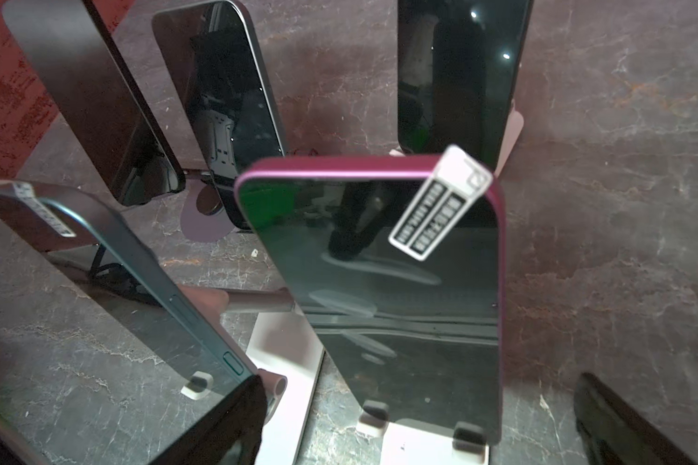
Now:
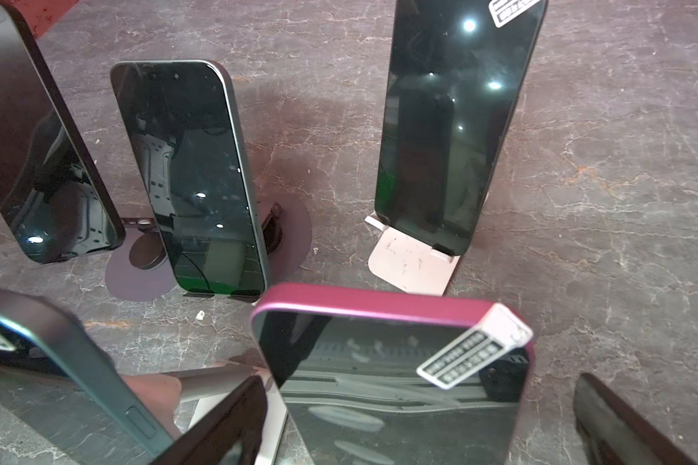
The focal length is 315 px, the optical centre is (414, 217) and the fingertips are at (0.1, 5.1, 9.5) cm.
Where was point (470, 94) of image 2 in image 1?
out of view
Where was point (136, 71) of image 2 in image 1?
[170, 18]
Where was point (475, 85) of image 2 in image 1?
out of view
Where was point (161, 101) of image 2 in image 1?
[198, 52]
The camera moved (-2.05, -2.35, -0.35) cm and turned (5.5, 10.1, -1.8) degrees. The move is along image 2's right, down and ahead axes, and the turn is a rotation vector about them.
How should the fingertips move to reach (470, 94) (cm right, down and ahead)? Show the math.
In image 1: out of view, so can't triangulate
Estimated depth ~ 16.0 cm
Right of the camera ~ 2.8 cm
Down from the camera ~ -5.8 cm
From the fingertips = (right, down, depth) - fingertips = (2.8, -5.8, 16.0) - (0.1, 5.1, 9.5) = (2.7, -10.9, 6.5) cm
Between the fingers? no
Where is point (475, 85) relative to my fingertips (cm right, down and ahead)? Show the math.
In image 1: out of view, so can't triangulate
Estimated depth ~ 15.7 cm
Right of the camera ~ 3.0 cm
Down from the camera ~ -6.1 cm
From the fingertips = (right, down, depth) - fingertips = (3.0, -6.1, 15.7) - (0.1, 5.1, 9.5) = (2.9, -11.2, 6.2) cm
Between the fingers? no
